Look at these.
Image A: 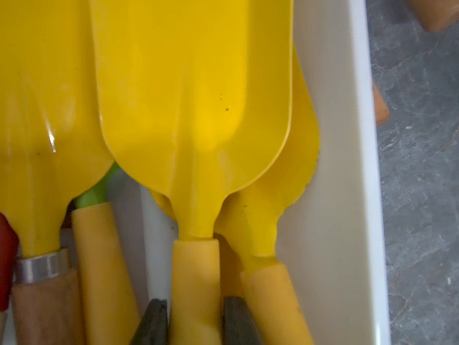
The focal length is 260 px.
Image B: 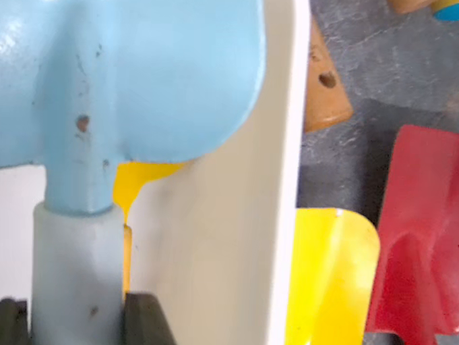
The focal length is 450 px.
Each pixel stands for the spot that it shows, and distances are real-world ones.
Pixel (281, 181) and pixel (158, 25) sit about 7.4 cm from each other.
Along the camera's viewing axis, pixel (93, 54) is 7.4 cm out.
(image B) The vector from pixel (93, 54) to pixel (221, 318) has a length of 10.2 cm.
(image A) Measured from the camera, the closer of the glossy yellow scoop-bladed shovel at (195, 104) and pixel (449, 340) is the glossy yellow scoop-bladed shovel at (195, 104).
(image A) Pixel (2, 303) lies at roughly 7.8 cm from the camera.
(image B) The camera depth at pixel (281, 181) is 14.4 cm.
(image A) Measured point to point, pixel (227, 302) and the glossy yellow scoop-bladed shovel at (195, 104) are 6.5 cm apart.
